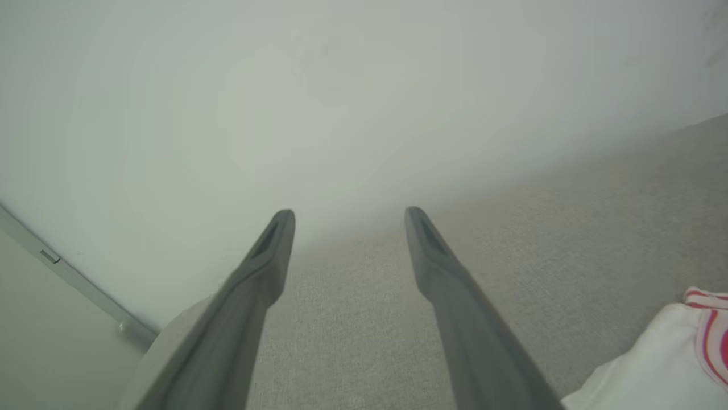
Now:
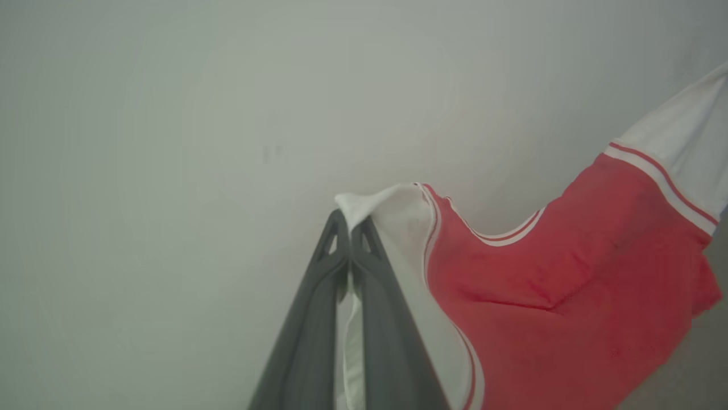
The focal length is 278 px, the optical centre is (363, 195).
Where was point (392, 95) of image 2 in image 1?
[391, 16]
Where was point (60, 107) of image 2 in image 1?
[185, 24]
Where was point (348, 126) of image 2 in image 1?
[360, 40]
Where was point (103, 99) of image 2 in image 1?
[209, 19]
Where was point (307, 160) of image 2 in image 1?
[333, 64]
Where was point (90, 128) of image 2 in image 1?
[201, 38]
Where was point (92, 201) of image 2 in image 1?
[200, 88]
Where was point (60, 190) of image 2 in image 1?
[182, 79]
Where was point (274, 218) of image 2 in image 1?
[310, 107]
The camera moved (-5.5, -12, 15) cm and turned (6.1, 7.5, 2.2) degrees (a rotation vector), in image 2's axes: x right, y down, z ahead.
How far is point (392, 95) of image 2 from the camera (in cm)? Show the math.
Match in image 1: (391, 16)
Lens distortion: small
With the camera's turn undone = (391, 16) rotated by (-6.1, -7.5, -2.2) degrees = (348, 56)
Shift in x = 348 − 392 = -44 px
Pixels from centre = 348 − 363 = -15 px
Depth = (focal length × move right − pixels from centre × move ahead) ÷ shift = (278 × (-5.5) − (-15) × 15) ÷ (-44) = (-1529 − (-225)) ÷ (-44) = -1304 ÷ (-44) = 29.6 cm
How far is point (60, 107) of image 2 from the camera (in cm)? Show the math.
Match in image 1: (185, 24)
Lens distortion: too large to triangulate
Depth ≈ 22.3 cm
